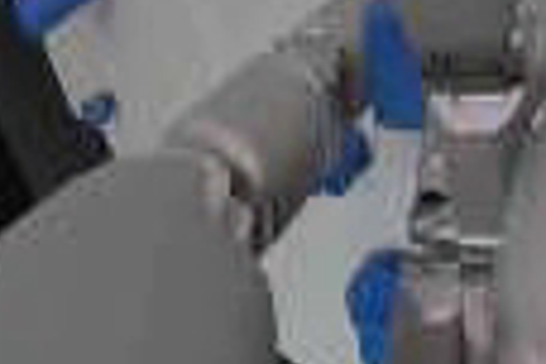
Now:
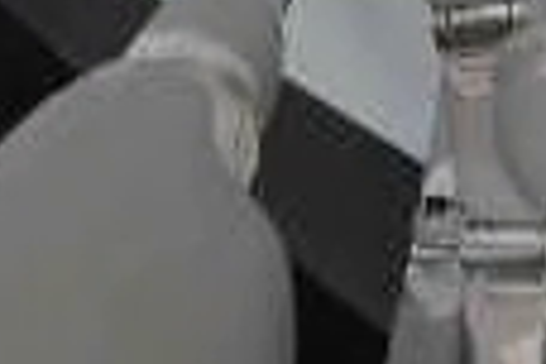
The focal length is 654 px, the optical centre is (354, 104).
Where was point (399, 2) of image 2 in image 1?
out of view
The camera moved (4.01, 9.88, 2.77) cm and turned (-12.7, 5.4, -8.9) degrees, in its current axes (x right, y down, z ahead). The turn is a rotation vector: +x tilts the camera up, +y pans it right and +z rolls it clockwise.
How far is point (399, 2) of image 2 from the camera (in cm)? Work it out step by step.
Match in image 1: out of view, so can't triangulate
Depth by eye ≈ 19.6 cm
